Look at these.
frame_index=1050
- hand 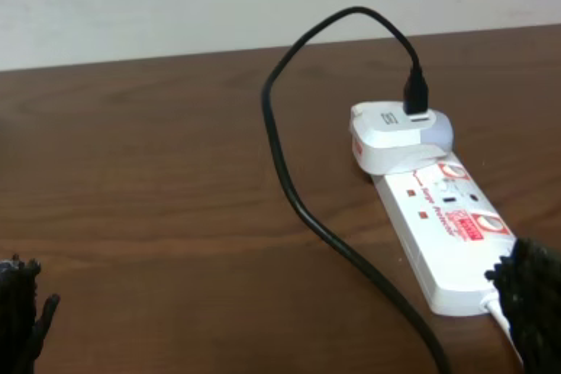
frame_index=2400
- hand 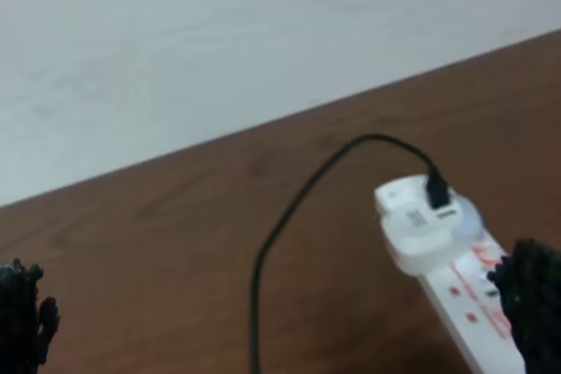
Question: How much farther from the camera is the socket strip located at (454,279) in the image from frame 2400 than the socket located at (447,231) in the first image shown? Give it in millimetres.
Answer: 57 mm

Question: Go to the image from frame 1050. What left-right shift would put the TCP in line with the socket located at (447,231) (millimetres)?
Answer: 116 mm right

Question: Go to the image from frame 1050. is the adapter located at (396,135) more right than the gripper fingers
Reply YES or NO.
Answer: YES

